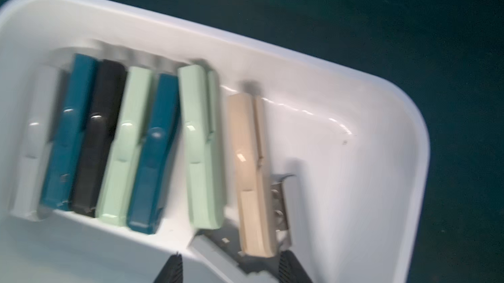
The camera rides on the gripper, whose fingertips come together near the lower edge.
Measured only along the gripper's pointing direction, how far away from the fingertips is the beige pliers?
a) 61mm
b) 111mm
Answer: b) 111mm
to reach the beige pliers do the jaws go right?
a) Yes
b) No
Answer: a) Yes
Report fingertip-to-storage box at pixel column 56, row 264 range.
a) 450mm
b) 945mm
c) 215mm
d) 1983mm
Answer: c) 215mm
